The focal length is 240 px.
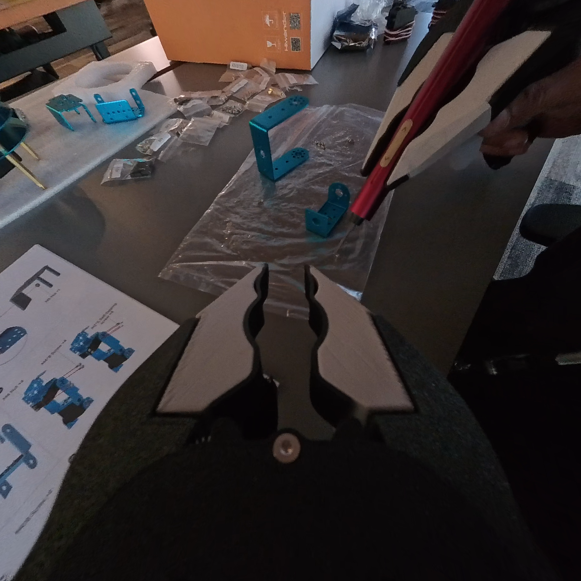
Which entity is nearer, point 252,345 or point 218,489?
point 218,489

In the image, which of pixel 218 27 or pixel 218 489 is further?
pixel 218 27

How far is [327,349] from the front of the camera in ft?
0.263

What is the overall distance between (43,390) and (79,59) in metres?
3.580

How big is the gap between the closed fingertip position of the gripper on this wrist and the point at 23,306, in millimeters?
242

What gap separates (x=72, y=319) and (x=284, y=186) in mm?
232

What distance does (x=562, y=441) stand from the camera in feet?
0.443

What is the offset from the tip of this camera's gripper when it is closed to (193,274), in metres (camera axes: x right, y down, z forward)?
(-0.087, 0.000, 0.065)

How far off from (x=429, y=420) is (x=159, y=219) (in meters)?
0.280

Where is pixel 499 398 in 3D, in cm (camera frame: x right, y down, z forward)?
(13.3, 6.8, 15.5)

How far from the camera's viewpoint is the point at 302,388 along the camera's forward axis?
0.545ft

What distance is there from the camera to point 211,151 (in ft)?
1.013

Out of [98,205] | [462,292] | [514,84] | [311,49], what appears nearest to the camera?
[514,84]

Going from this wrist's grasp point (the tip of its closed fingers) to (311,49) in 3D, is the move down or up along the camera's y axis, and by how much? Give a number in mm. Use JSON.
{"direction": "up", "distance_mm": 353}

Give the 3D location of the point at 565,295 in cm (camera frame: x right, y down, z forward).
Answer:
(19.3, 0.4, 17.1)

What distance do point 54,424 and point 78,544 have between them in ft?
0.600

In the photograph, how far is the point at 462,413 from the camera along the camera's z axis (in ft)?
0.204

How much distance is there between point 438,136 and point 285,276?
0.461 ft

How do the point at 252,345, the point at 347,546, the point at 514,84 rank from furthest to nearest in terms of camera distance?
the point at 514,84, the point at 252,345, the point at 347,546

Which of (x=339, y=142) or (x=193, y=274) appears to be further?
(x=339, y=142)

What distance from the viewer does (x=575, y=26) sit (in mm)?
122

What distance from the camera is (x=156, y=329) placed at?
193 mm

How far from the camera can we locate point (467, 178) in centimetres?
25.3

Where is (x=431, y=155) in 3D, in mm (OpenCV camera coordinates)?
(91, -87, 157)

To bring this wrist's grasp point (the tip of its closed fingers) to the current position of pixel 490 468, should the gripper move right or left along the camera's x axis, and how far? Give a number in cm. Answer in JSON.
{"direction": "right", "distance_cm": 4.3}

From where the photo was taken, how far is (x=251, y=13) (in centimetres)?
36.1

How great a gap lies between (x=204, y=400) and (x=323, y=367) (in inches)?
1.36
